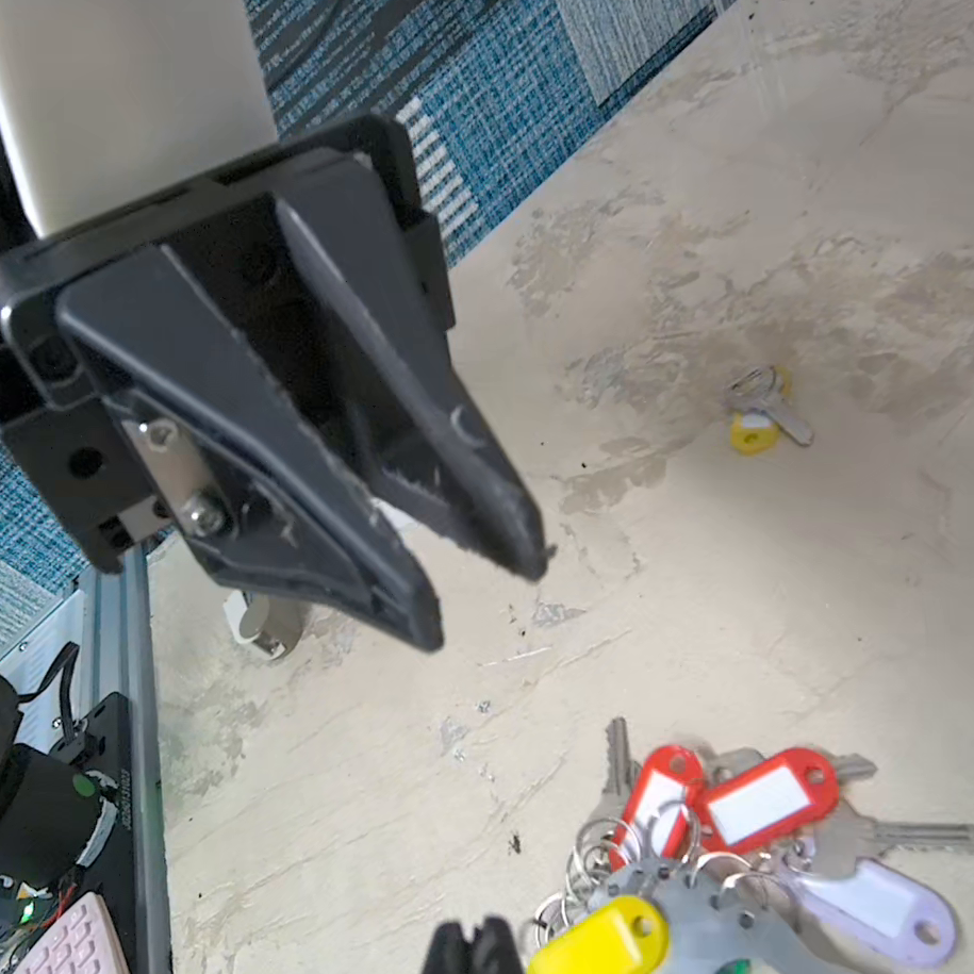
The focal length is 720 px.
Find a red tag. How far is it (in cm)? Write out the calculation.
Location: (775, 798)
Edges: (708, 831), (834, 771)
Apparent span = sqrt((834 - 708)^2 + (831 - 771)^2) = 140 px
Physical span: about 4.5 cm
Distance from the camera = focal length * physical span / apparent span = 720 * 4.5 / 140 = 23.1 cm
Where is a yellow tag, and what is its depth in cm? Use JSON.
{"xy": [605, 953], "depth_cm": 22.9}
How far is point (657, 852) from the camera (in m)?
0.244
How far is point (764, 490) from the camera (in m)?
0.313
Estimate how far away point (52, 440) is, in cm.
14.3
